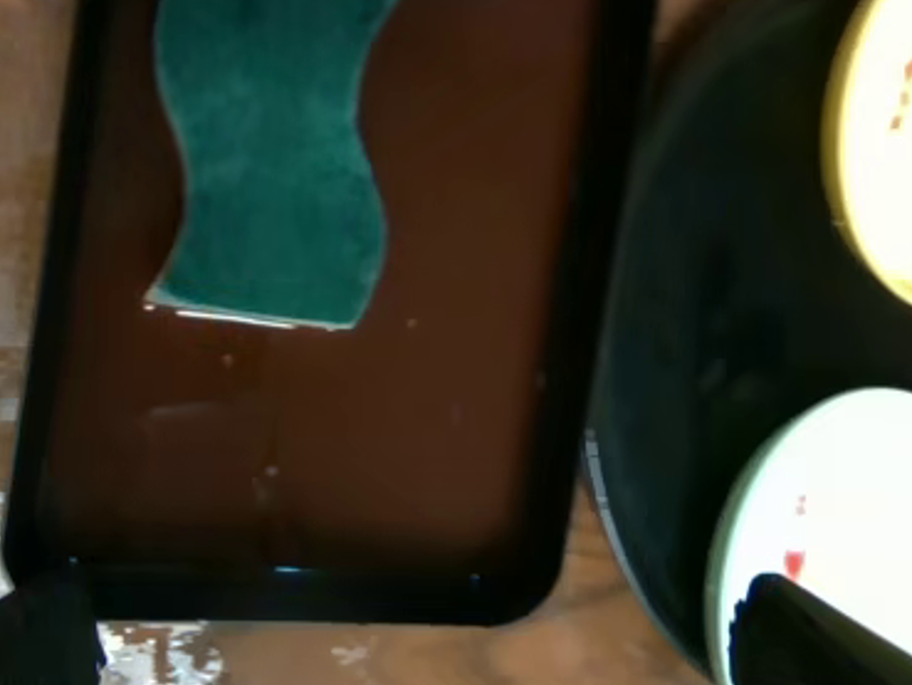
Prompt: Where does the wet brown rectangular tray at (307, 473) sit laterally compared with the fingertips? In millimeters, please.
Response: Best guess: 39 mm to the left.

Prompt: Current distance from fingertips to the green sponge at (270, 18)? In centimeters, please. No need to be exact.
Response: It measures 21 cm.

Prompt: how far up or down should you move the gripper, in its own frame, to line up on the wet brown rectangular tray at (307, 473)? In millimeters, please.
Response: Move the gripper 102 mm down.

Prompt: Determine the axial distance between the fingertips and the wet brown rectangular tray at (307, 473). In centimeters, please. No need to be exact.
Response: Something like 17 cm.

